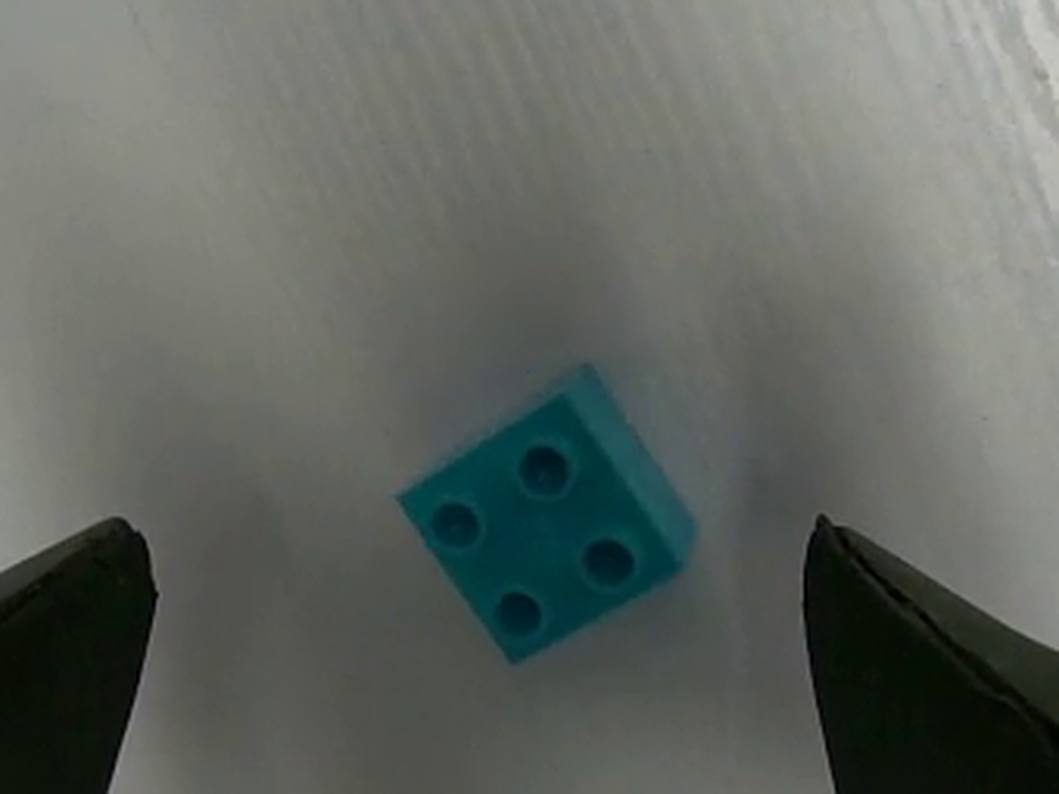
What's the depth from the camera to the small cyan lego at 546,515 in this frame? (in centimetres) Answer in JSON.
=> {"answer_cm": 17.5}
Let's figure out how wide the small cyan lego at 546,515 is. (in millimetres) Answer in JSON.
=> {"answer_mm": 34}
